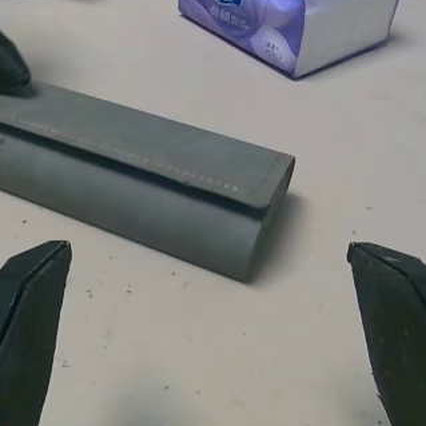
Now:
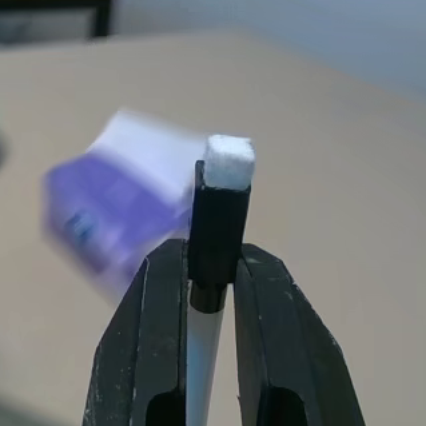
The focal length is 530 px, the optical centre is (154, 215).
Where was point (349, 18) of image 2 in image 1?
out of view
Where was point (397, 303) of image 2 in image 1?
out of view
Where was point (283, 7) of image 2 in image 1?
out of view
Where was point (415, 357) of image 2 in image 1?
out of view
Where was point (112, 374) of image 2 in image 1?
on the gripper
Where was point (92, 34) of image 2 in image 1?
out of view
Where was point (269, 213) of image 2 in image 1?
out of view
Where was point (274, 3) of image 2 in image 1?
out of view
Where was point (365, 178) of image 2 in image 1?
out of view
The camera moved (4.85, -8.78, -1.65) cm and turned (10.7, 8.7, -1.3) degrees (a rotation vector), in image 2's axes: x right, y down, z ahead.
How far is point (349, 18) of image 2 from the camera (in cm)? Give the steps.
Match in image 1: out of view, so can't triangulate
Estimated depth ≈ 142.5 cm
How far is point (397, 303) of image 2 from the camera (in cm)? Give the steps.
Match in image 1: out of view, so can't triangulate
Estimated depth ≈ 42.7 cm
